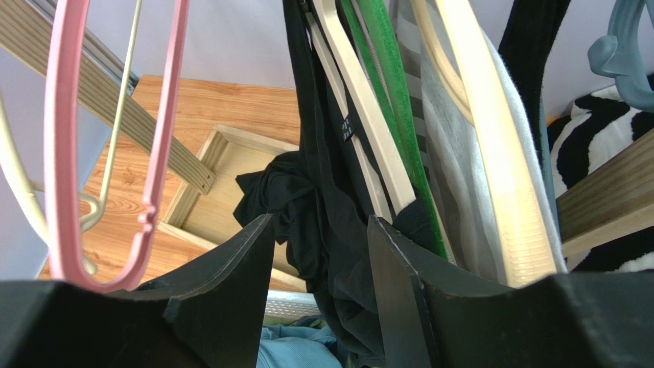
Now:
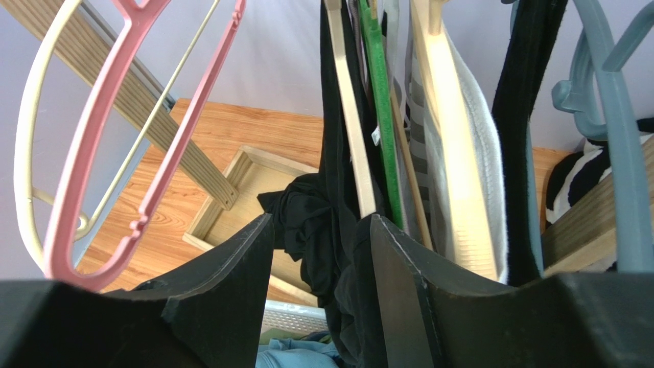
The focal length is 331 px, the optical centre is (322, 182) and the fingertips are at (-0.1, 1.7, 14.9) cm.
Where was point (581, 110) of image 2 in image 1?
[625, 73]
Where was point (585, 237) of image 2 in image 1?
[602, 217]
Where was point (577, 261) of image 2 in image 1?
[588, 241]
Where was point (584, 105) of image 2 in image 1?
[629, 67]
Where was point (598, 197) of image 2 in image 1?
[616, 172]
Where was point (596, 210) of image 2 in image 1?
[615, 186]
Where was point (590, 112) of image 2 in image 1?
[636, 76]
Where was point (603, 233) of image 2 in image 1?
[627, 214]
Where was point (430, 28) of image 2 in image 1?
out of view
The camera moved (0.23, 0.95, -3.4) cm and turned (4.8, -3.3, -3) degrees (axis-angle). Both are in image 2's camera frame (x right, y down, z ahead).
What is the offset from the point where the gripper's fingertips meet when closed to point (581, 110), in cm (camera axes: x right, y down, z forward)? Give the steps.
Same point in image 1: (625, 73)
Lens distortion: small
With the camera's turn undone = (625, 73) rotated by (-4.8, 3.3, 3) degrees = (659, 115)
Parallax in x = 659 - 581 = 78 px
Pixels from centre = 659 - 322 = 337 px
Depth = (focal length * move right - pixels from centre * move ahead) / parallax = (331 * 0.23 - 337 * (-3.4)) / 78 = (76.13 - (-1145.8)) / 78 = 1221.93 / 78 = 15.7 cm
Right of the camera ~ 12.5 cm
Down from the camera ~ -3.5 cm
From the fingertips = (right, down, depth) - fingertips = (12.5, -3.5, 15.7) - (-0.1, 1.7, 14.9) = (12.6, -5.2, 0.8) cm
Is that point where the fingertips would close? no
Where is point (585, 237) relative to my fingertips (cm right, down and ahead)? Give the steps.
Same point in image 1: (602, 217)
Lens distortion: small
With the camera's turn undone = (602, 217) rotated by (-4.8, 3.3, 3) degrees = (638, 264)
Parallax in x = 638 - 585 = 53 px
Pixels from centre = 638 - 322 = 316 px
Depth = (focal length * move right - pixels from centre * move ahead) / parallax = (331 * 0.23 - 316 * (-3.4)) / 53 = (76.13 - (-1074.4)) / 53 = 1150.53 / 53 = 21.7 cm
Right of the camera ~ 17.5 cm
Down from the camera ~ 3.7 cm
From the fingertips = (right, down, depth) - fingertips = (17.5, 3.7, 21.7) - (-0.1, 1.7, 14.9) = (17.6, 2.0, 6.8) cm
Is that point where the fingertips would close? no
